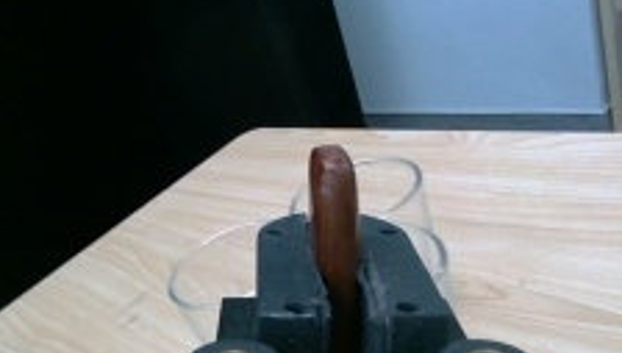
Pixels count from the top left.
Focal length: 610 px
[INFO] viewer distance to point 451,59: 173.1 centimetres
[INFO] point 581,312 distance to camera: 31.3 centimetres
[INFO] point 440,143 distance from lens: 53.6 centimetres
[INFO] point 51,307 z-depth: 51.1 centimetres
[INFO] measured depth of point 9,109: 129.5 centimetres
[INFO] farther from camera (point 231,65 vs point 506,151): Point 231,65
[INFO] Distance (point 51,307, point 9,109): 93.1 centimetres
